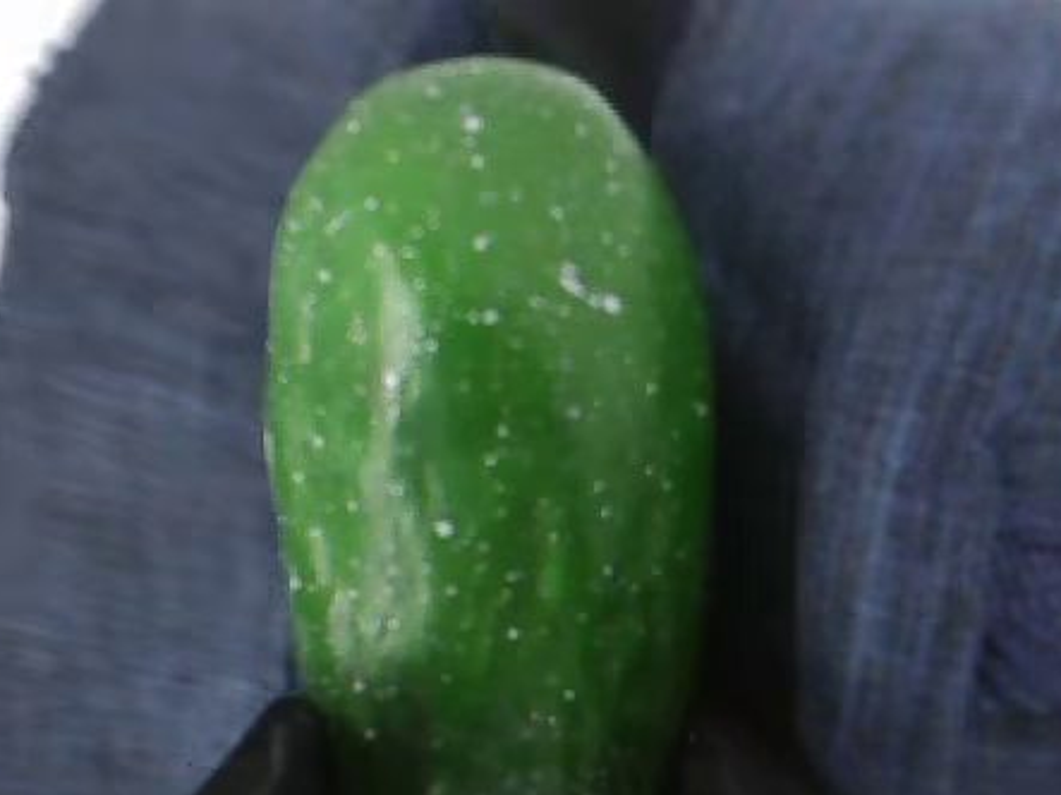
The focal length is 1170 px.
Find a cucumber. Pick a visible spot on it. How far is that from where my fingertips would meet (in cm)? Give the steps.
Where the fingertips would meet: at (492, 778), depth ≈ 12.1 cm
Cucumber: at (487, 551), depth ≈ 9.7 cm
Forward = object depth - fingertip depth = 9.7 - 12.1 = -2.4 cm
Right of the fingertips ≈ 0.0 cm
Down from the fingertips ≈ -2.4 cm
Total distance = √(forward² + right² + down²) = √((-2.4)² + 0.0² + (-2.4)²) = 3.4 cm
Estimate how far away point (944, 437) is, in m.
0.107
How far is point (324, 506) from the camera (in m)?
0.101
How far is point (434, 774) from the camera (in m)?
0.102
